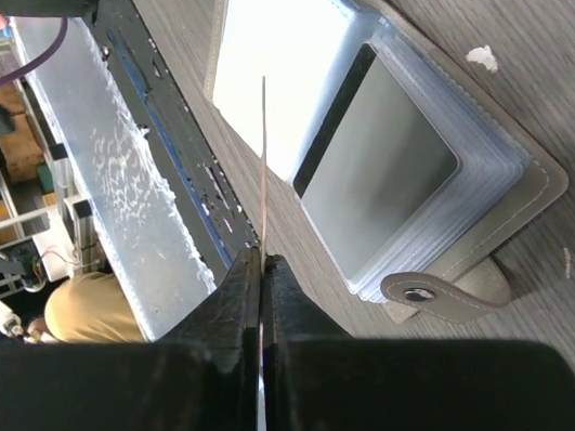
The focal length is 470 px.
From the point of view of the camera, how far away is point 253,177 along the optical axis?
10.98 inches

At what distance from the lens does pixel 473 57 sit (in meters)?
0.140

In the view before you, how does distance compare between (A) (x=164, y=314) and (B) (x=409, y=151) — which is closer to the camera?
(B) (x=409, y=151)

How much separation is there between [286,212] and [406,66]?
12.9 centimetres

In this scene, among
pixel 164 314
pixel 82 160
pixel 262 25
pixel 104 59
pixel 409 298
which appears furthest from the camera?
pixel 82 160

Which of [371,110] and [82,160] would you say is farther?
[82,160]

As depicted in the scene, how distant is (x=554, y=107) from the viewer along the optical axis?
12.6 centimetres

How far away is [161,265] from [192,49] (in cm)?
29.0

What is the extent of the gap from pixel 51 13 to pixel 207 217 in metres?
0.185

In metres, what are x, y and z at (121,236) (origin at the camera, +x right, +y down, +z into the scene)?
(-0.232, 0.029, 0.649)

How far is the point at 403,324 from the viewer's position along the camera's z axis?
21.1 cm

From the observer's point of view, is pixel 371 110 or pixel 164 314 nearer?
pixel 371 110

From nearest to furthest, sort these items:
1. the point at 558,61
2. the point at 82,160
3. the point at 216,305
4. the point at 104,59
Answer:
1. the point at 216,305
2. the point at 558,61
3. the point at 104,59
4. the point at 82,160

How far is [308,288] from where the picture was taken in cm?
27.1

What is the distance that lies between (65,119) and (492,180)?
2.332 feet

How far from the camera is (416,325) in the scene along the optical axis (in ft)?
0.673

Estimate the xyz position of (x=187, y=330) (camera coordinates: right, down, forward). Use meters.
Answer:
(-0.018, 0.021, 0.084)

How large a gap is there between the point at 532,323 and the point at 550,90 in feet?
0.248

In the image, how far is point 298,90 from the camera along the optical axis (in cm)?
18.8

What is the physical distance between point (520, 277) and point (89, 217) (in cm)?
73.7

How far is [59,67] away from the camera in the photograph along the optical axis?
614 mm

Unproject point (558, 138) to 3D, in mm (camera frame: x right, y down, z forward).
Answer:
(73, -21, 128)

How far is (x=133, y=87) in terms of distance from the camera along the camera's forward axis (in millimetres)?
388
